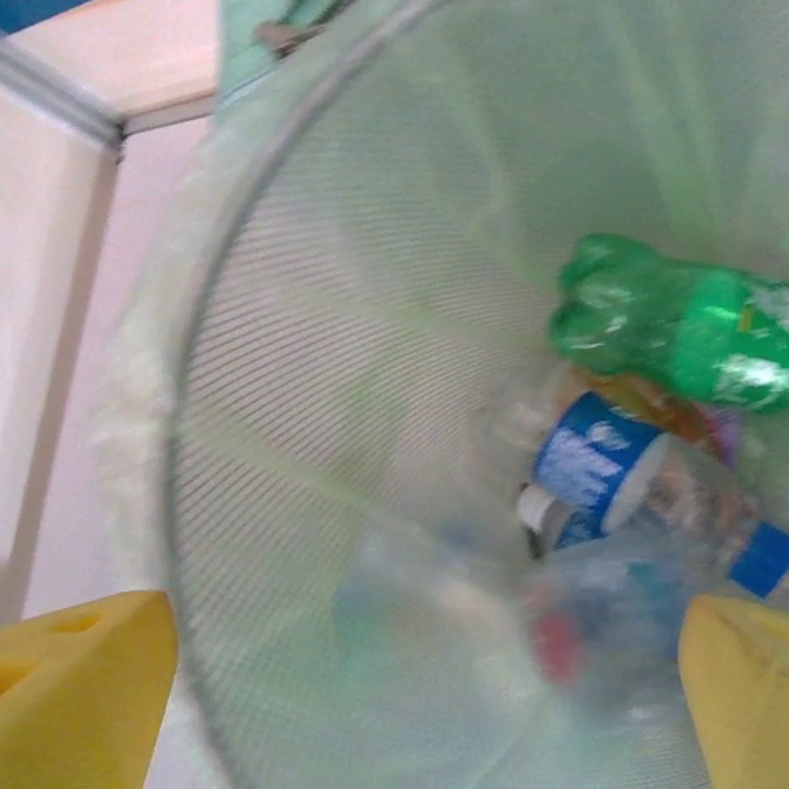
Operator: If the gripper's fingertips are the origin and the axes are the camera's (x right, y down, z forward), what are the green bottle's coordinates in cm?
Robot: [11.9, -5.7, 16.0]
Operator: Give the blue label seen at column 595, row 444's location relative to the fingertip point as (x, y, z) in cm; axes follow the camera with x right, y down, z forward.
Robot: [8.0, -1.1, 20.4]
